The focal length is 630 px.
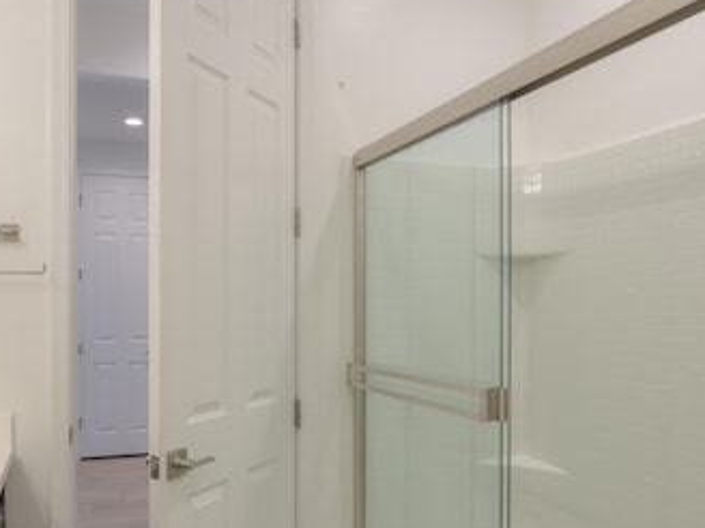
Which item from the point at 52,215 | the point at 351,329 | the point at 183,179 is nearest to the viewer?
the point at 183,179

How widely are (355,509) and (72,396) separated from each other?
1018mm

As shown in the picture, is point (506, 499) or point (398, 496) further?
point (398, 496)

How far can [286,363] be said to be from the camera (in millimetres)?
2063

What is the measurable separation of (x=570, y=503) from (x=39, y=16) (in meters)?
2.28

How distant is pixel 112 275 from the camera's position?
5.22 meters

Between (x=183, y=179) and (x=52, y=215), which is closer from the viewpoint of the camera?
(x=183, y=179)

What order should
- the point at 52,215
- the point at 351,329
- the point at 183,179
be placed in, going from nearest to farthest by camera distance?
the point at 183,179 < the point at 52,215 < the point at 351,329

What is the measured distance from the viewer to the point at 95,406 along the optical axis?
5023 mm

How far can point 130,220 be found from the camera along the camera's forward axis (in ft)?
17.4

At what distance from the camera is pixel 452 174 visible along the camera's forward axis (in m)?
1.82

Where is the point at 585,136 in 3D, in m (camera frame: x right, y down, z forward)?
(0.80, -0.44, 2.26)

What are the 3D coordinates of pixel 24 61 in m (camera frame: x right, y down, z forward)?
(-0.99, -0.61, 1.87)

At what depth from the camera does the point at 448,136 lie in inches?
71.8

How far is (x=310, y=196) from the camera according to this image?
7.17 ft

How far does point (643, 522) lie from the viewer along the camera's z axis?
1896 millimetres

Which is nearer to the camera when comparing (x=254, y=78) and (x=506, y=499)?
(x=506, y=499)

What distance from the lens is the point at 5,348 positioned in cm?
181

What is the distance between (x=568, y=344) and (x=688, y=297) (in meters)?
0.46

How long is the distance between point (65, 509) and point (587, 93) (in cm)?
218

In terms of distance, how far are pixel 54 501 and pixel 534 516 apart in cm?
156

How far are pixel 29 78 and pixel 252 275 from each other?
896 millimetres

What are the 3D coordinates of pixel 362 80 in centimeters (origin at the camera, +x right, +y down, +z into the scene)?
(3, -65, 230)
